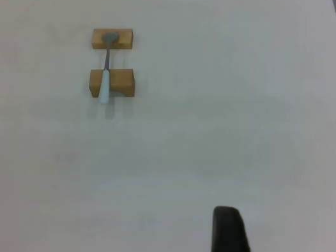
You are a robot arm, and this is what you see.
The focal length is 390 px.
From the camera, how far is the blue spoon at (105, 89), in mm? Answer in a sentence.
Seen from the camera, the blue spoon at (105, 89) lies at a depth of 534 millimeters.
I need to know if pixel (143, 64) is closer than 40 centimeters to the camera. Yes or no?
No
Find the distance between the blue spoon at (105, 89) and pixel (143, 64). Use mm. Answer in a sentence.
As the crow flies, the blue spoon at (105, 89) to pixel (143, 64) is 91 millimeters.
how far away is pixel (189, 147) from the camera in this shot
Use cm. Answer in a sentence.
The estimated depth of pixel (189, 147) from the camera is 52.7 centimeters.
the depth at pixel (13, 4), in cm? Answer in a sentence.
Along the camera's viewing axis, pixel (13, 4) is 65.8 centimeters out.
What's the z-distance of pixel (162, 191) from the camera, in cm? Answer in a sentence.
The estimated depth of pixel (162, 191) from the camera is 49.8 centimeters.
